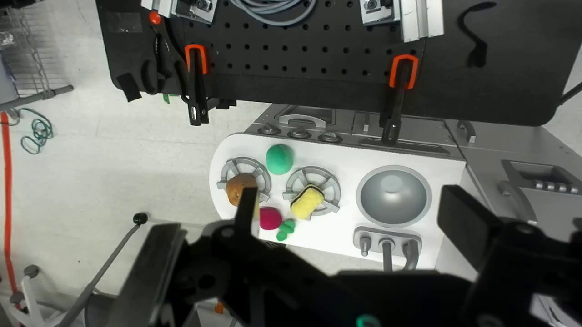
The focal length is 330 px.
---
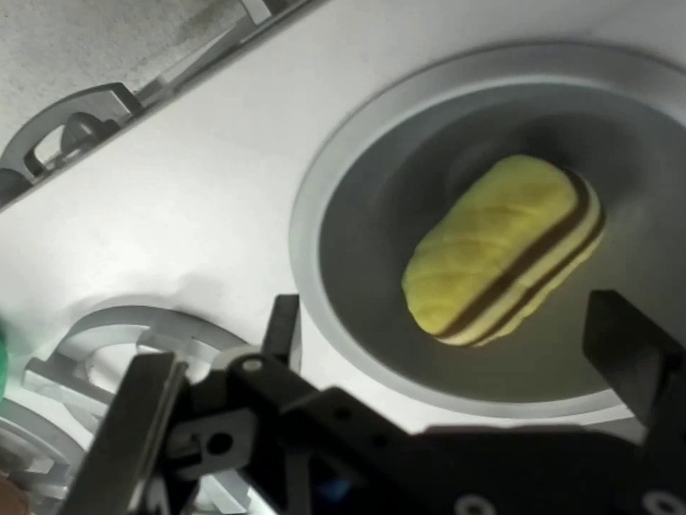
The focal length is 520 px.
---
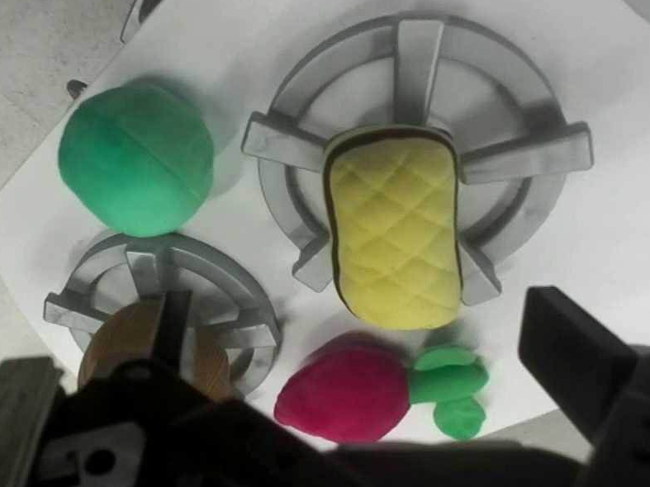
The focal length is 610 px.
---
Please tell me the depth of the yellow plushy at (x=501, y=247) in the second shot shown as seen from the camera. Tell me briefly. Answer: Looks like 16.8 cm.
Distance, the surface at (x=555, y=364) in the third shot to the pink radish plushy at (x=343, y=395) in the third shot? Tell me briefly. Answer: Straight line: 19.8 cm.
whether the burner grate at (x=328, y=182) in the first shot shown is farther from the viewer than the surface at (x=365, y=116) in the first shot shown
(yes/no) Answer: no
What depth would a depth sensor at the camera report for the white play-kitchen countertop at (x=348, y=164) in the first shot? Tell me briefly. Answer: Close to 76.1 cm.
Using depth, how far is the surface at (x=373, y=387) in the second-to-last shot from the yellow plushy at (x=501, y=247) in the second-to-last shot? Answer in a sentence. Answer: The distance is about 11.6 cm.
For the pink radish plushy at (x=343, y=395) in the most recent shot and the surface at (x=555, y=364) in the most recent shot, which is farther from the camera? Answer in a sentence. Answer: The pink radish plushy at (x=343, y=395) in the most recent shot, it's more distant.
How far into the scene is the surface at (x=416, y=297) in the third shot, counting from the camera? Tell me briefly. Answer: Roughly 25.3 cm.
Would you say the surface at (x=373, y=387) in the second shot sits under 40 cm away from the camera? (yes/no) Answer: yes
